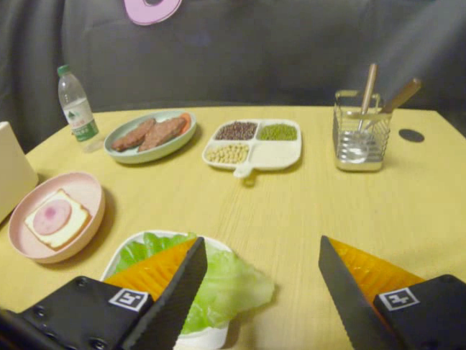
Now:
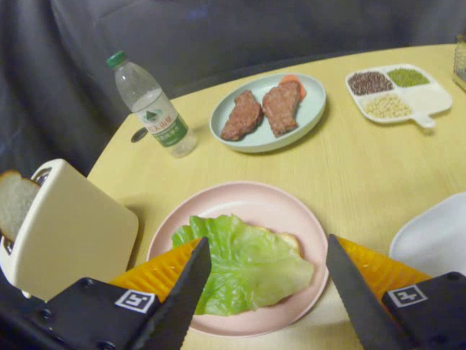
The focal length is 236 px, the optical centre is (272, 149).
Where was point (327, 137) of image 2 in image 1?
[170, 166]
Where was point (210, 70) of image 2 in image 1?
[155, 95]
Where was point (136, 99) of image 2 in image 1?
[69, 101]
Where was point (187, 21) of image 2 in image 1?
[149, 48]
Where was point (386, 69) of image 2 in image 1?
[266, 122]
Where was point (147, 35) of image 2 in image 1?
[119, 52]
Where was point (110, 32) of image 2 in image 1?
[96, 40]
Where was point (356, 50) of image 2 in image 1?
[278, 102]
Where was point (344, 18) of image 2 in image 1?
[272, 70]
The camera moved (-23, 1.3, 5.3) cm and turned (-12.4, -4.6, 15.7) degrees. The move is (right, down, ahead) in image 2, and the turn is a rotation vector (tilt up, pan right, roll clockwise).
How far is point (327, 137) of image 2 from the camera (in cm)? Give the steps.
Match in image 1: (170, 166)
Lens distortion: too large to triangulate
Estimated depth ≈ 35.1 cm
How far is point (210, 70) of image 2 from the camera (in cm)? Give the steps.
Match in image 1: (155, 95)
Lens distortion: too large to triangulate
Estimated depth ≈ 67.7 cm
